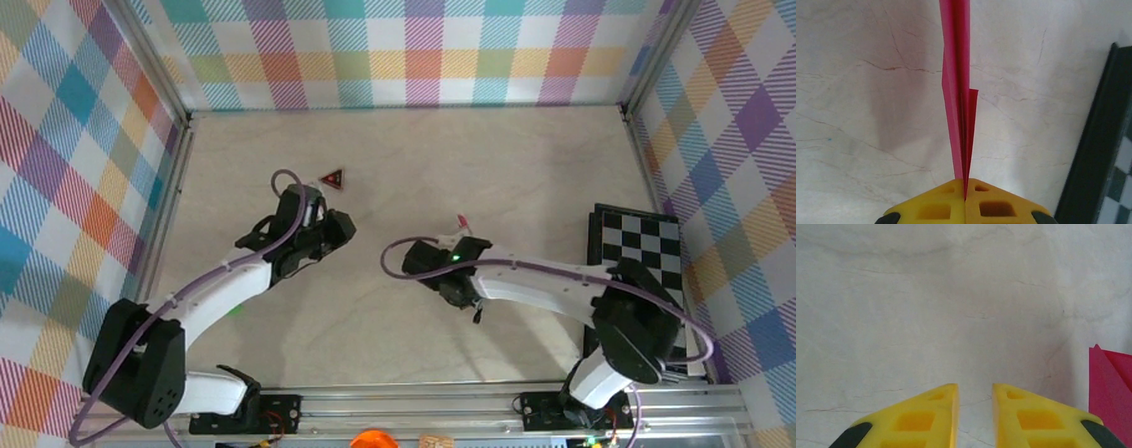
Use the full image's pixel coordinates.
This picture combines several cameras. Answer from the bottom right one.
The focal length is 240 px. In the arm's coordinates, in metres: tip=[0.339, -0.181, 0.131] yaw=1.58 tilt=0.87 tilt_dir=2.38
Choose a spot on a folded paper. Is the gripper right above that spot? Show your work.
Folded paper: at (1124, 396)
Spot straight below the gripper: (878, 367)
Gap right in the image ≈ 0.224 m
Gap up in the image ≈ -0.041 m
Image right, in the arm's axes = (cos(yaw), sin(yaw)) = (cos(1.58), sin(1.58)) = (-0.009, 1.000)
Image up, in the arm's axes = (-sin(yaw), cos(yaw)) = (-1.000, -0.009)
Move = gap right · image right + gap up · image up = 0.224 · (-0.009, 1.000) + (-0.041) · (-1.000, -0.009) = (0.039, 0.224) m
Goal = tip + move = (0.339, -0.181) + (0.039, 0.224) = (0.378, 0.043) m
Length of the move = √(0.039² + 0.224²) = 0.227 m
Lined up (within 0.02 m)? 0.227 ≥ 0.02, so no
